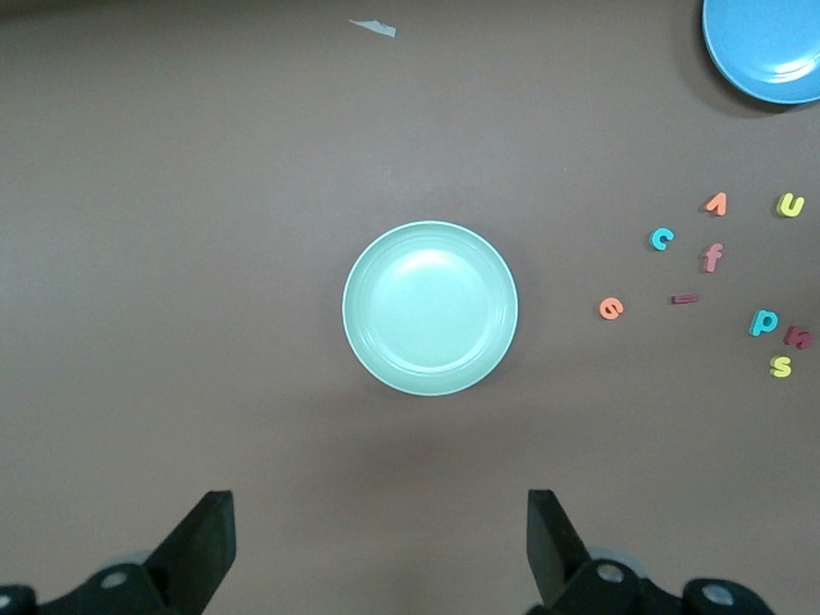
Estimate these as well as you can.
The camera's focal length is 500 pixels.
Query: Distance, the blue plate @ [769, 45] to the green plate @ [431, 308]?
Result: 0.477 meters
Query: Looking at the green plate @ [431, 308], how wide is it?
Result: 0.198 meters
